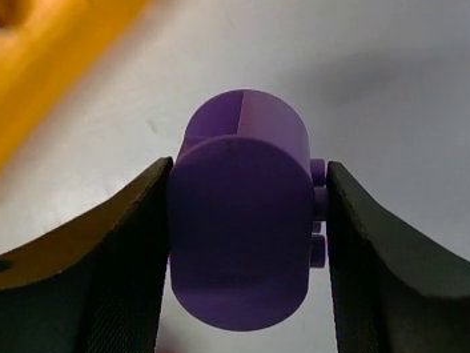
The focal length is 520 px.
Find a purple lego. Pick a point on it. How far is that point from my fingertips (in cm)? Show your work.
Where the fingertips would meet: pixel (250, 169), depth ≈ 14.9 cm
Purple lego: pixel (244, 249), depth ≈ 13.4 cm
Forward = object depth - fingertip depth = 13.4 - 14.9 = -1.5 cm
Right of the fingertips ≈ -0.1 cm
Down from the fingertips ≈ 1.9 cm
Straight-line distance = √(forward² + right² + down²) = √((-1.5)² + (-0.1)² + 1.9²) = 2.4 cm
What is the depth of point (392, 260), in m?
0.079
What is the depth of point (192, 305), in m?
0.140
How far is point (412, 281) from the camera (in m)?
0.066
